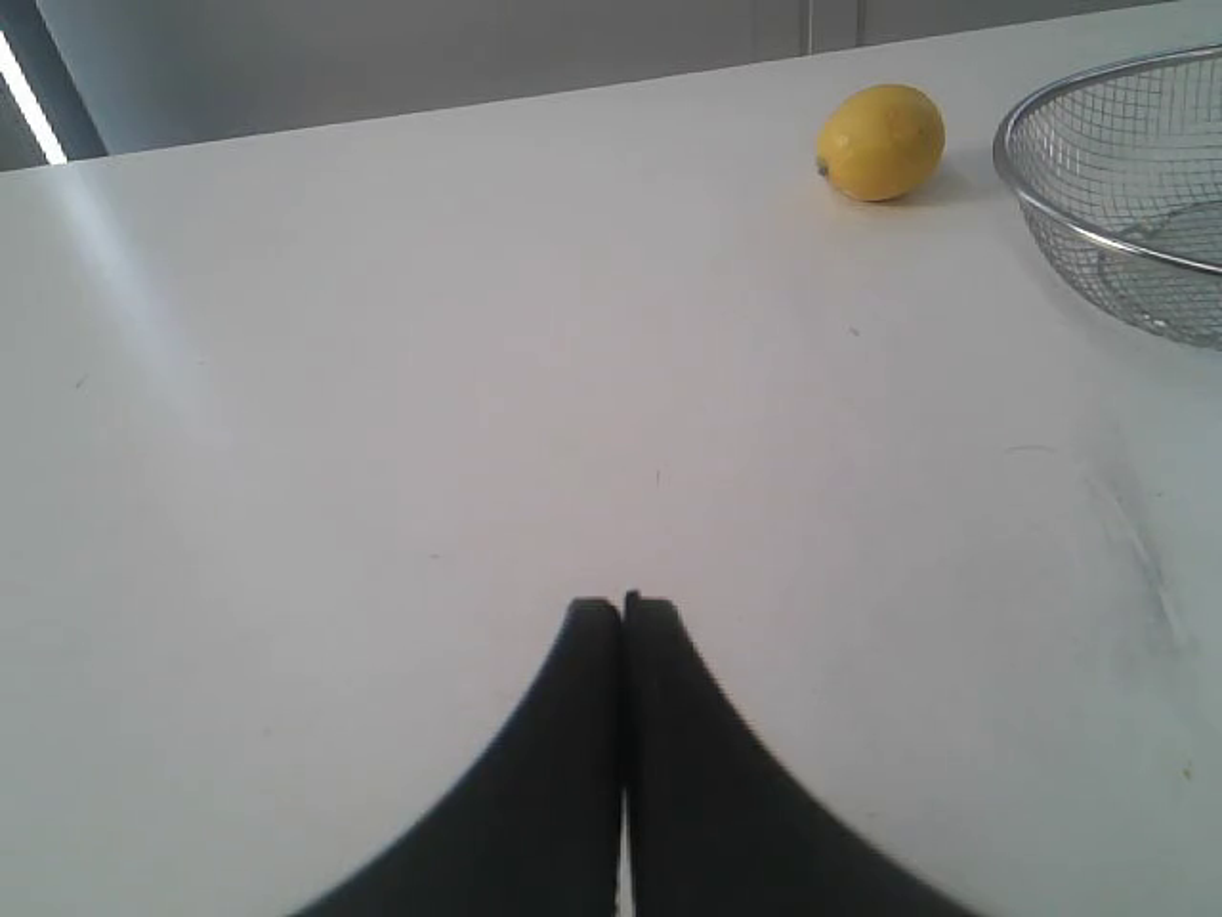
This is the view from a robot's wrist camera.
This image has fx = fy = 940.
1. If this photo were printed on thin paper, held up to a light and viewed from the back, on which side would the lemon be: left or right?
left
2. Which side of centre would the lemon appear on in a copy of this photo wrongly mirrored left-to-right once, left or right?
left
3. Relative to the basket seen at (1127, 251), is steering to the right a move away from or toward it?
toward
